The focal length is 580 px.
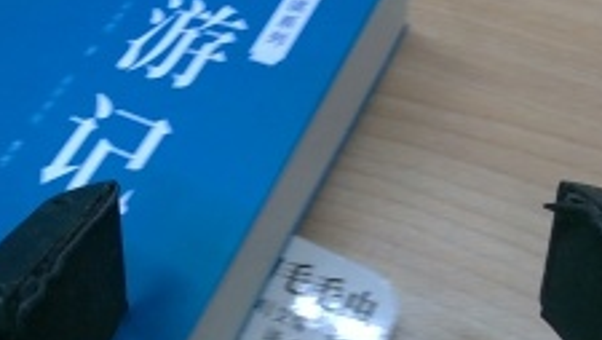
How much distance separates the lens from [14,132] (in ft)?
0.411

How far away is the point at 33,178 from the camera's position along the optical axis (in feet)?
0.390

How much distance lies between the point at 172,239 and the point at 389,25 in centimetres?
8.8

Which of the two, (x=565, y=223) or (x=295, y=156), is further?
(x=295, y=156)

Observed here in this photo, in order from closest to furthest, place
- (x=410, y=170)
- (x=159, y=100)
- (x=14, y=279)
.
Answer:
(x=14, y=279) < (x=159, y=100) < (x=410, y=170)

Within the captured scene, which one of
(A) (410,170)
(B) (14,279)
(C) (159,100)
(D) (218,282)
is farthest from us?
(A) (410,170)

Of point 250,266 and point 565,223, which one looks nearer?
point 565,223

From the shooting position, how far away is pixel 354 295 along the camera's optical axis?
0.440 ft

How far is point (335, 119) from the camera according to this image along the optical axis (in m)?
0.142

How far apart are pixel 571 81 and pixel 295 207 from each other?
92mm

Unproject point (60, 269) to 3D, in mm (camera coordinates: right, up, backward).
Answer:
(-29, -12, -69)

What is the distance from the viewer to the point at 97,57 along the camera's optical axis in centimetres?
13.4

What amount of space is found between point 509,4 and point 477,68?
0.028 meters

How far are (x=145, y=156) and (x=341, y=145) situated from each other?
6.0cm

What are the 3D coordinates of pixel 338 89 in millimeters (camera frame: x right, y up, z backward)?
(8, 18, -132)

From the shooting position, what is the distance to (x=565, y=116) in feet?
0.539

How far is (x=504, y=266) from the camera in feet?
0.477

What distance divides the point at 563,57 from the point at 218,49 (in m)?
0.105

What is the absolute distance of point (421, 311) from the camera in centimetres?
14.2

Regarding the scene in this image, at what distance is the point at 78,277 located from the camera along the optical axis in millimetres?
74

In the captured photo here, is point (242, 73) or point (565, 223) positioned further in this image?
point (242, 73)

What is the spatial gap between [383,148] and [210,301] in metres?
0.079

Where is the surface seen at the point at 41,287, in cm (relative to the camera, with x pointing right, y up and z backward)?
(-3.0, -1.3, -6.5)
